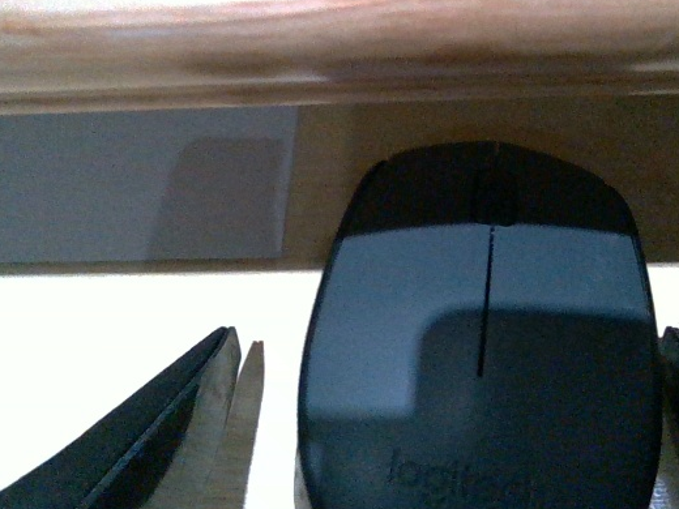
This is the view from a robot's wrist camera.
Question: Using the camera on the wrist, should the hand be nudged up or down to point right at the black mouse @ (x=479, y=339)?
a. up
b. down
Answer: a

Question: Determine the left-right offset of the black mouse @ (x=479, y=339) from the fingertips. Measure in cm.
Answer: right: 0.6 centimetres

